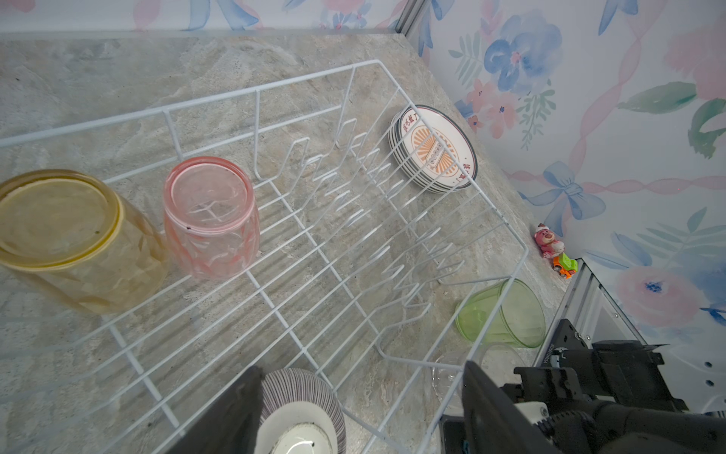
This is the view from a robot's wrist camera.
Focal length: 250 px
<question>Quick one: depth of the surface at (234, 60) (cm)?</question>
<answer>40 cm</answer>
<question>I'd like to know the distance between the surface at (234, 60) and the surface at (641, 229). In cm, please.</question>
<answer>83 cm</answer>
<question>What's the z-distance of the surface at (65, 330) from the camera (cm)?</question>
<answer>22 cm</answer>
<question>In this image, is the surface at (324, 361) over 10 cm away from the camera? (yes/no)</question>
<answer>yes</answer>
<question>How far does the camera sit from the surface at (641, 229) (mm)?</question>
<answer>527 mm</answer>
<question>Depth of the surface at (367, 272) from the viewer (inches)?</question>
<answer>14 in</answer>
